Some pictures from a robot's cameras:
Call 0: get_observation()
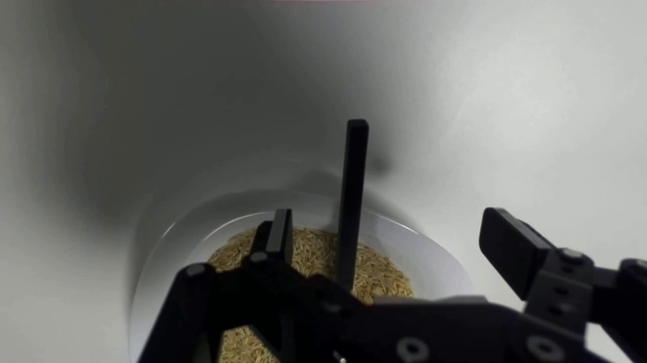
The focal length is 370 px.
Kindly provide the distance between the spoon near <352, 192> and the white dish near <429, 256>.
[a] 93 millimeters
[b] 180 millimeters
a
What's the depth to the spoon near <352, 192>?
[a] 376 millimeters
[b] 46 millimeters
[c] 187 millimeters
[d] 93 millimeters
c
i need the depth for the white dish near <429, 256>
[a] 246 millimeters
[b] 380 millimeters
a
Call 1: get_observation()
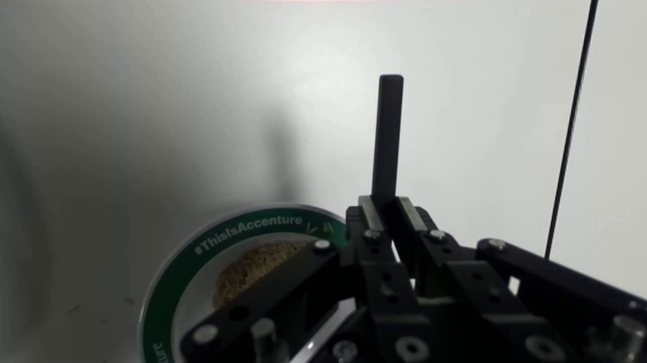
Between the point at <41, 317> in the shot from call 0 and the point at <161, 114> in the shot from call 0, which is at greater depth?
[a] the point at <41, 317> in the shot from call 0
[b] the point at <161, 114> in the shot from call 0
a
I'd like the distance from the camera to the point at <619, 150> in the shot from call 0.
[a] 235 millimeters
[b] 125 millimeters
a
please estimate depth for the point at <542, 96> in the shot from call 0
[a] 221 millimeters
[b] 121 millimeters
a
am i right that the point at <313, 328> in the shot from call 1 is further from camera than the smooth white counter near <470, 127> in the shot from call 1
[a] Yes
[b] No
b
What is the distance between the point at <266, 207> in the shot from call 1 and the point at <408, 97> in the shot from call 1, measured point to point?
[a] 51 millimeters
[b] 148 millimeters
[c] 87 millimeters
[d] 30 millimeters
b
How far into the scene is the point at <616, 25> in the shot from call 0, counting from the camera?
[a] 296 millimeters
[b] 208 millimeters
b
